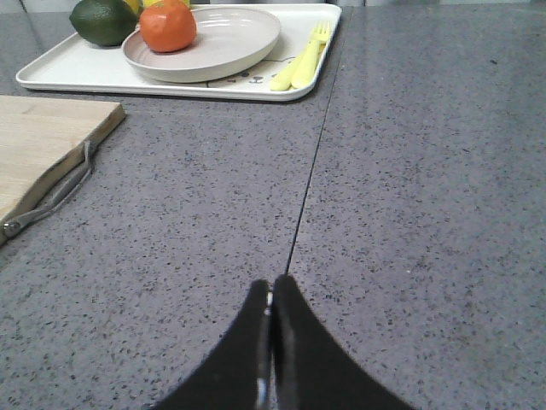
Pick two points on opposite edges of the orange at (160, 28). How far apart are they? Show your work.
Physical span ≈ 6.9 cm
Opposite edges: (141, 35), (193, 17)
Span in the image = √((193 − 141)² + (35 − 17)²) = 55 px
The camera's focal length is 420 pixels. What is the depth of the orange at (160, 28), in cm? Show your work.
Depth = focal length × physical span / span in the image = 420 × 6.9 / 55 = 52.7 cm
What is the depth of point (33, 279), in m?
0.293
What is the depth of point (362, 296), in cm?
26.0
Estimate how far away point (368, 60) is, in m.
0.504
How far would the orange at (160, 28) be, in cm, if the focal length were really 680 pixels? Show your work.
Depth = focal length × physical span / span in the image = 680 × 6.9 / 55 = 85.3 cm
